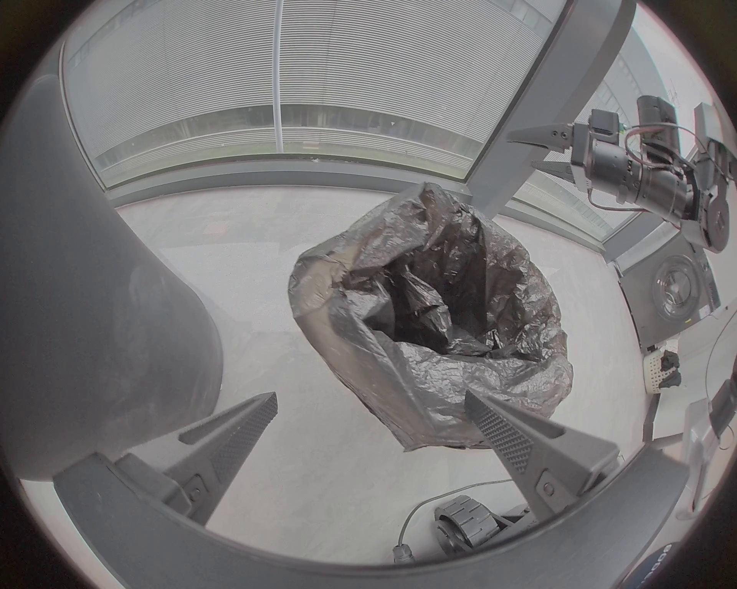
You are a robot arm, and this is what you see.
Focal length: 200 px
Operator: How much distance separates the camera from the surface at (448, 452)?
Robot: 29.9 centimetres
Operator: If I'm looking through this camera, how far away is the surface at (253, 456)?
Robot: 23.5 centimetres
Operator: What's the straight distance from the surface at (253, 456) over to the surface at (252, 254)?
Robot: 37.4 centimetres
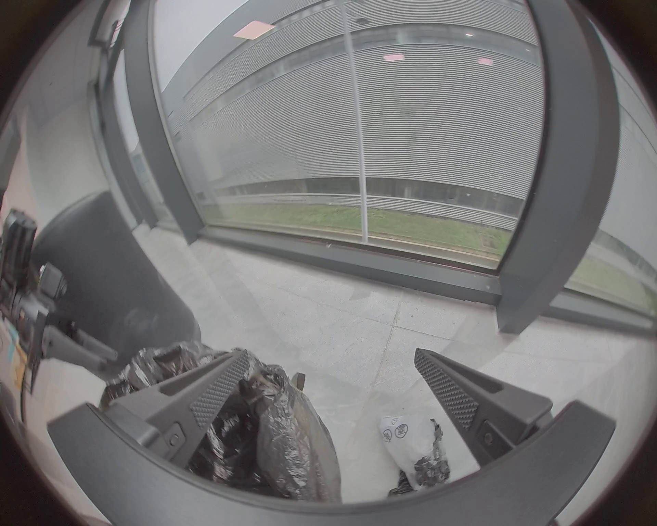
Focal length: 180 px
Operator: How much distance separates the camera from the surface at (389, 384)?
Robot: 28.0 centimetres
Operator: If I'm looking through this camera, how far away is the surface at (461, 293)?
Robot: 36.7 centimetres
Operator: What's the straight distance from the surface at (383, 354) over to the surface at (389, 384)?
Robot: 6.0 centimetres
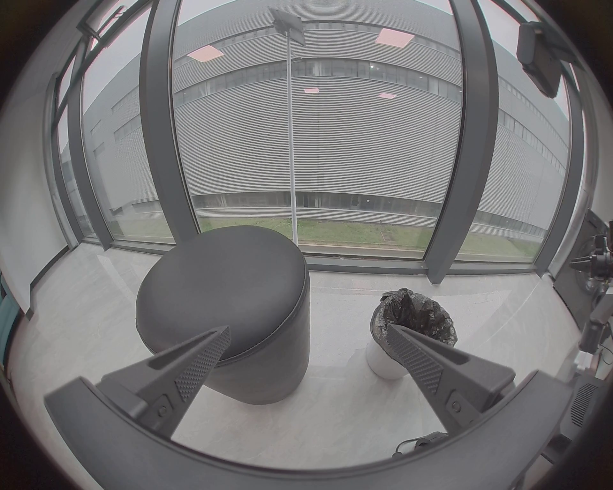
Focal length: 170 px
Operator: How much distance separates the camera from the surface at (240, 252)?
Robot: 28.2 centimetres
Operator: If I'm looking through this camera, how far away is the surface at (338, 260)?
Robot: 88.3 centimetres
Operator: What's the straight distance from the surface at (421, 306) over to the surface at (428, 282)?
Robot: 48.2 centimetres
